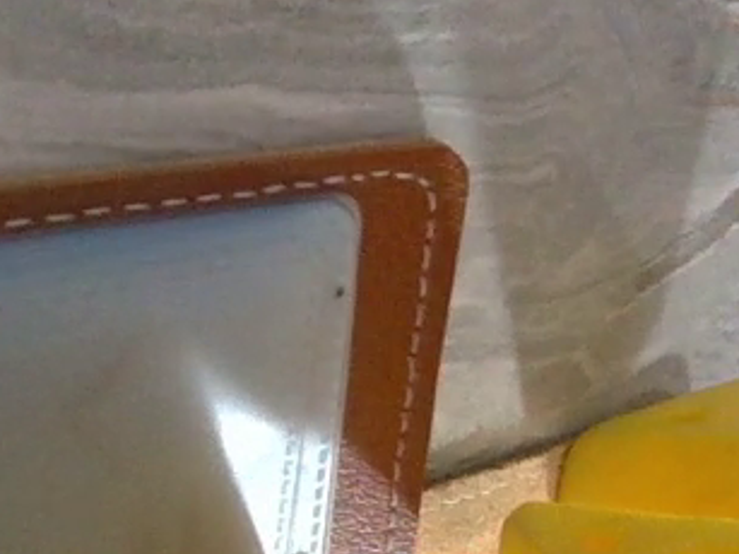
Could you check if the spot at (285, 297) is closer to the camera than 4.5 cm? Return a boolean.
False
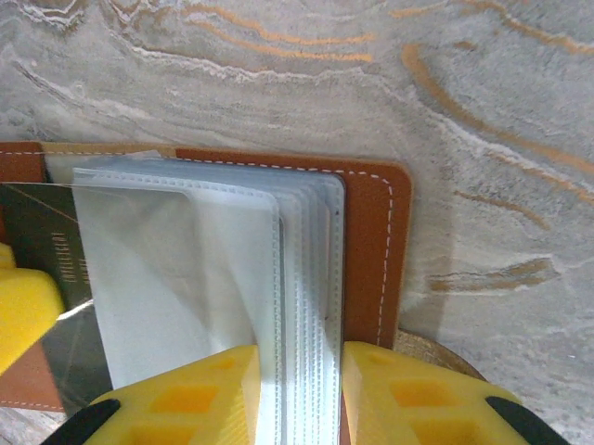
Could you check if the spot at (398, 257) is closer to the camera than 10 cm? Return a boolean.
True
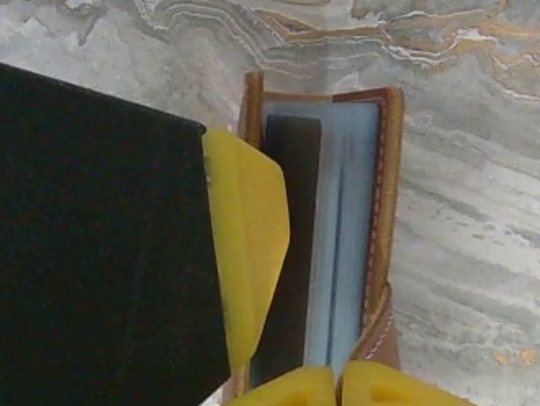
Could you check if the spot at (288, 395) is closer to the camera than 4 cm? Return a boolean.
False
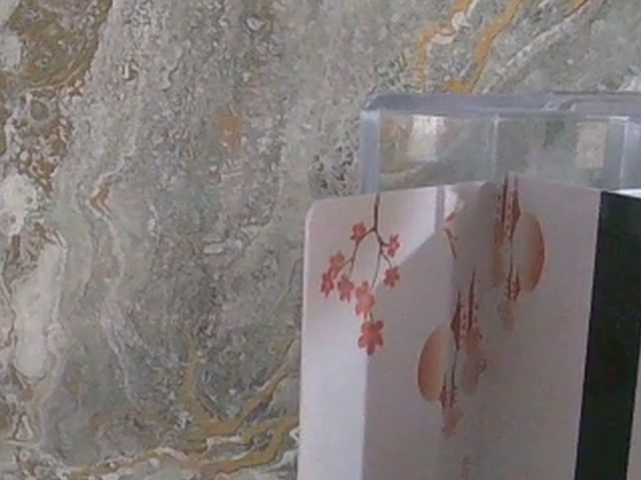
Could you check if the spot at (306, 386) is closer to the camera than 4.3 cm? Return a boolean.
False
